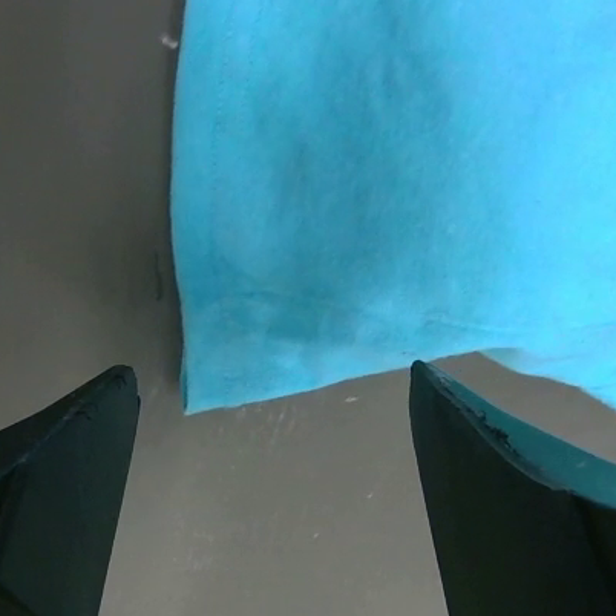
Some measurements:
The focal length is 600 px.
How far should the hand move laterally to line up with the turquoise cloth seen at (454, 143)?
4.8cm right
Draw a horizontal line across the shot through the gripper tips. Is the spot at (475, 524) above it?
no
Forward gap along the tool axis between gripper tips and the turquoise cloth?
5.3cm
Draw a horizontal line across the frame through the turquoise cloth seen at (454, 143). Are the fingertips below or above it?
below
